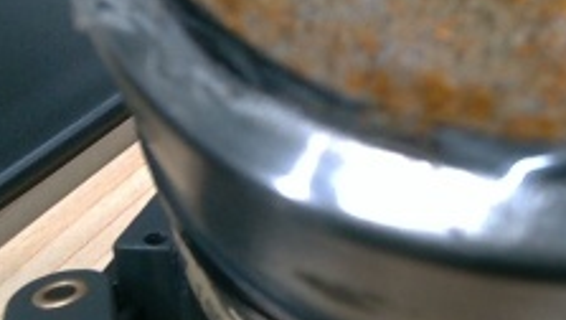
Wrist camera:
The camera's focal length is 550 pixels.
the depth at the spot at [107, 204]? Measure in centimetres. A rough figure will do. about 20 cm
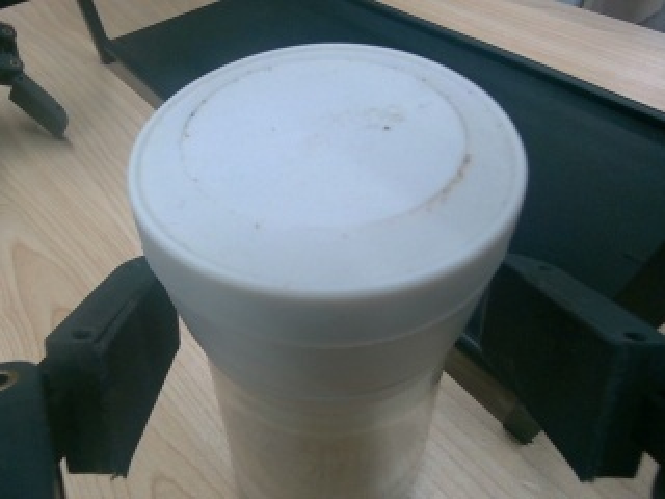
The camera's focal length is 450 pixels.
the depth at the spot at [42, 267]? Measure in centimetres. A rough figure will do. about 22 cm
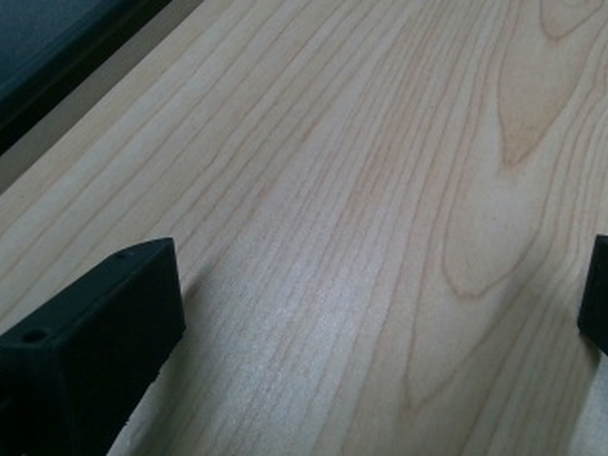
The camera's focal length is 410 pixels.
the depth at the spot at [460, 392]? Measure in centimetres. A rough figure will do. about 11 cm
